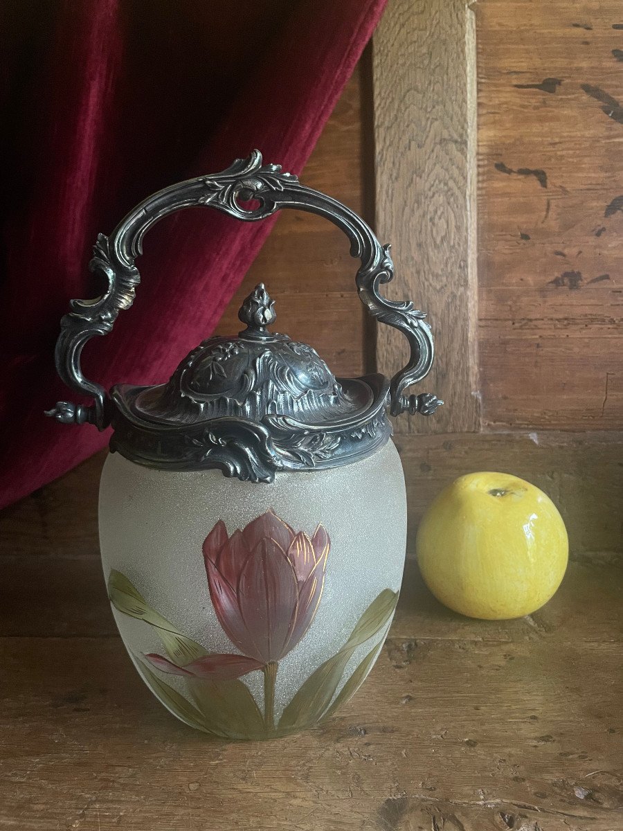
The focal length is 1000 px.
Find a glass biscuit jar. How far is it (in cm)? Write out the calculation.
Pixel: (248, 487)
Edges: (236, 163), (261, 737)
Size in the image = √((261 − 236)² + (737 − 163)²) = 575 px
Real size ≈ 24.3 cm
Distance from the camera = focal length × real size / size in the image = 1000 × 24.3 / 575 = 42.3 cm
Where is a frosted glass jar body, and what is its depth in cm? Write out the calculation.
Pixel: (254, 586)
Edges: (112, 595), (401, 576)
Size in the image = √((401 − 112)² + (595 − 576)²) = 290 px
Real size ≈ 12.2 cm
Distance from the camera = focal length × real size / size in the image = 1000 × 12.2 / 290 = 42.1 cm
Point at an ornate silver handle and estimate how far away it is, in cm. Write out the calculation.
Pixel: (228, 200)
Edges: (72, 300), (391, 266)
Size in the image = √((391 − 72)² + (300 − 266)²) = 321 px
Real size ≈ 13.7 cm
Distance from the camera = focal length × real size / size in the image = 1000 × 13.7 / 321 = 42.7 cm
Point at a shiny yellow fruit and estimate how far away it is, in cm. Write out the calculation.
Pixel: (491, 546)
Edges: (420, 523), (563, 570)
Size in the image = √((563 − 420)² + (570 − 523)²) = 151 px
Real size ≈ 8.0 cm
Distance from the camera = focal length × real size / size in the image = 1000 × 8.0 / 151 = 53.0 cm
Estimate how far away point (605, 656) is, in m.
0.507
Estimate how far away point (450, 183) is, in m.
0.584
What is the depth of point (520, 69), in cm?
58.3
